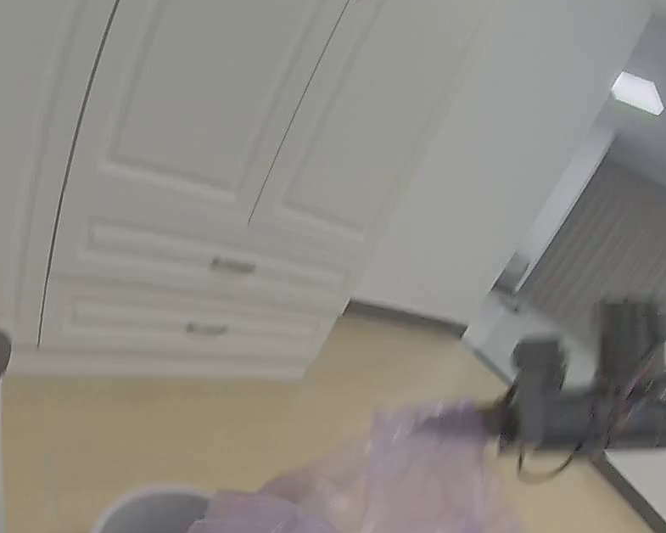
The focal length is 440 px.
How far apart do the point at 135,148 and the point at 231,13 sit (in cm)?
30.1

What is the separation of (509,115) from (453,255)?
2.489 ft

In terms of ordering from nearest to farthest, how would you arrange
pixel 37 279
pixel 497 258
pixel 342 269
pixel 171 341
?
1. pixel 37 279
2. pixel 171 341
3. pixel 342 269
4. pixel 497 258

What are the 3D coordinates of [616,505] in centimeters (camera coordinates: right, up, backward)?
(139.1, -101.3, -168.1)

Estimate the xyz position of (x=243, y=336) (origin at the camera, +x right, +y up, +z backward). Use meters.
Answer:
(-0.238, -0.180, -1.150)

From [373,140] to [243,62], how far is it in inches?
14.58

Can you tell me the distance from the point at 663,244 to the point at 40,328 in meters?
6.75

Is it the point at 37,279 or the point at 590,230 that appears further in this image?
the point at 590,230

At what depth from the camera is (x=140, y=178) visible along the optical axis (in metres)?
0.82

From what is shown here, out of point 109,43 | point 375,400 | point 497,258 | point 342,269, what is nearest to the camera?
point 109,43

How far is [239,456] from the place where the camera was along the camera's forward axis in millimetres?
922

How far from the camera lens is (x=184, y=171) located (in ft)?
2.86

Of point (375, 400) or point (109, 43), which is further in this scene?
point (375, 400)

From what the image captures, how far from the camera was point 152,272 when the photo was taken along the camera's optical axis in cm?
91.9

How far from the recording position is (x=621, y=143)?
5.66 m

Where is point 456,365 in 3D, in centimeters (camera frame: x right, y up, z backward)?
(66.9, -50.0, -229.2)

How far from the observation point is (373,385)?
1.60 m

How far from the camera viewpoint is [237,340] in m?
1.15

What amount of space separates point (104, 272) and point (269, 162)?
1.358 ft

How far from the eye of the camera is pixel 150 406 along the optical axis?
0.95 meters

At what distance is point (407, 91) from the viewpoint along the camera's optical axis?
1069 mm

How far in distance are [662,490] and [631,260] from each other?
15.812 feet

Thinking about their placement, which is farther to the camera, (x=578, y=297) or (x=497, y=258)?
(x=578, y=297)
